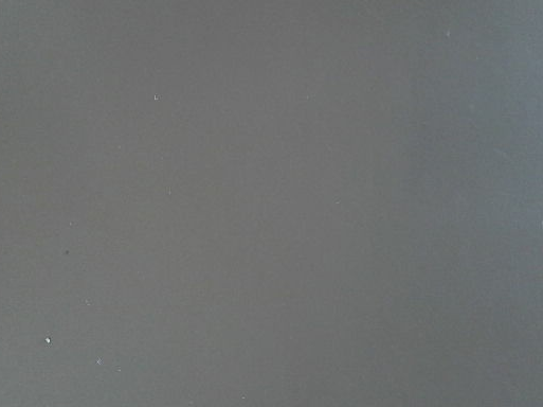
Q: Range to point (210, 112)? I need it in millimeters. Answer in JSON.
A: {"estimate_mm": 338}
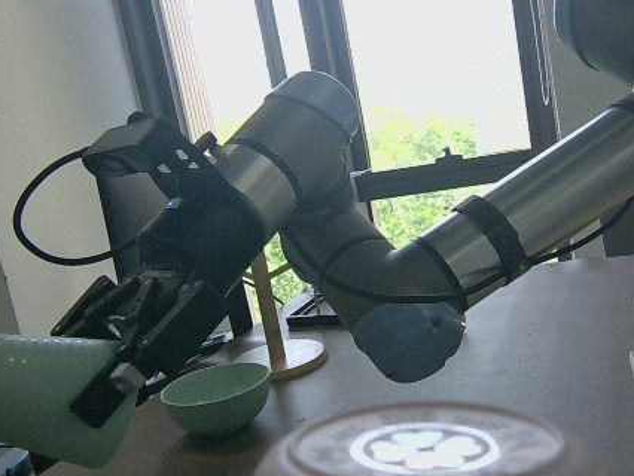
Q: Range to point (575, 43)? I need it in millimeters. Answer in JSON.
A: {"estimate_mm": 610}
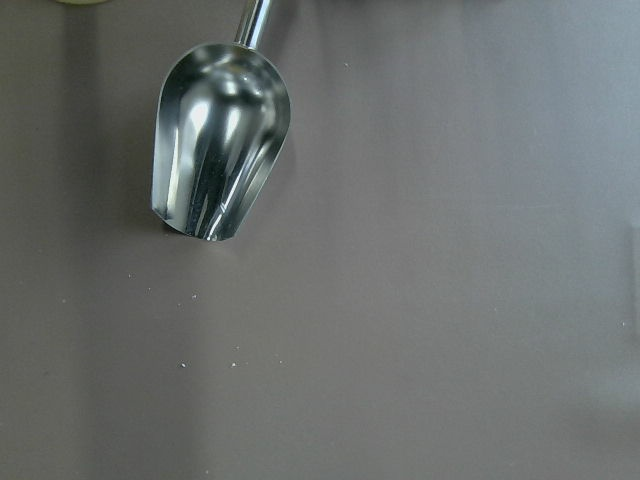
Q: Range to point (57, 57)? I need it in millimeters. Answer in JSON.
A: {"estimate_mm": 372}
